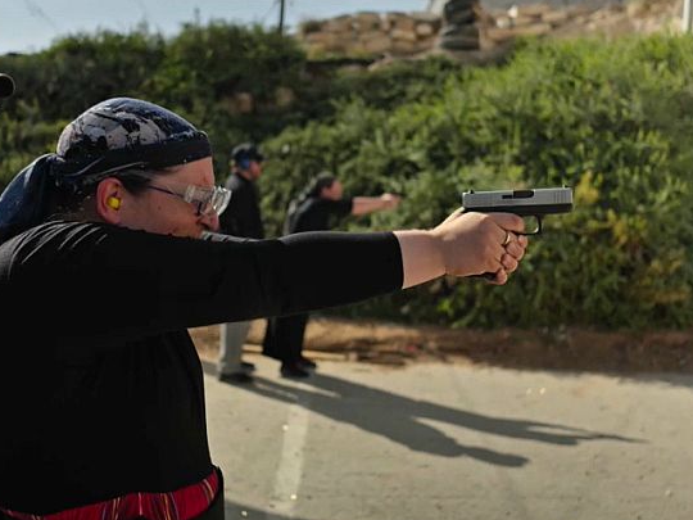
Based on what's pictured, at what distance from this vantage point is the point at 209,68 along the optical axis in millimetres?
13012

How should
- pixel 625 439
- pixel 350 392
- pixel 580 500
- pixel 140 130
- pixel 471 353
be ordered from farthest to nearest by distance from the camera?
pixel 471 353 > pixel 350 392 > pixel 625 439 > pixel 580 500 > pixel 140 130

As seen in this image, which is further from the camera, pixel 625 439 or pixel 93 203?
pixel 625 439

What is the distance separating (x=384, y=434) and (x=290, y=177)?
17.2 ft

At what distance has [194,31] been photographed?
13344 mm

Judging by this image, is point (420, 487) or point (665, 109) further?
point (665, 109)

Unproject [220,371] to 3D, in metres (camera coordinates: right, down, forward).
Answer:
(-0.99, 0.88, 6.77)

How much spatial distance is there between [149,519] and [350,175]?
8.40 m

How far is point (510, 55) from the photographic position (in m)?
13.2

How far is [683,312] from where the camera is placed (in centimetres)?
798

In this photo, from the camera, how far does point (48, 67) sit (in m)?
13.1

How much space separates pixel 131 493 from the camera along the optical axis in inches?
62.6

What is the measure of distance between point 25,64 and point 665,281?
998 centimetres

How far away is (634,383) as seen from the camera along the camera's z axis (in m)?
7.03

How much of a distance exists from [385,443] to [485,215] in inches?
149

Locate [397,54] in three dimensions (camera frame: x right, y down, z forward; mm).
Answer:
(844, -3427, 14446)

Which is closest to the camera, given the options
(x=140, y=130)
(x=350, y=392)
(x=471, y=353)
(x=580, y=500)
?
(x=140, y=130)

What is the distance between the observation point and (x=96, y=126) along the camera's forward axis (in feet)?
5.21

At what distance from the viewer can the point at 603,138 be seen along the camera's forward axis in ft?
28.8

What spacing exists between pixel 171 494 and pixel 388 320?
274 inches

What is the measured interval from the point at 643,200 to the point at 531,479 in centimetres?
431

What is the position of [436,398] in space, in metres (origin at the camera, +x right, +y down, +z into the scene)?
(0.67, 1.03, 6.50)

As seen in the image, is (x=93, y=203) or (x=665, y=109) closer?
(x=93, y=203)
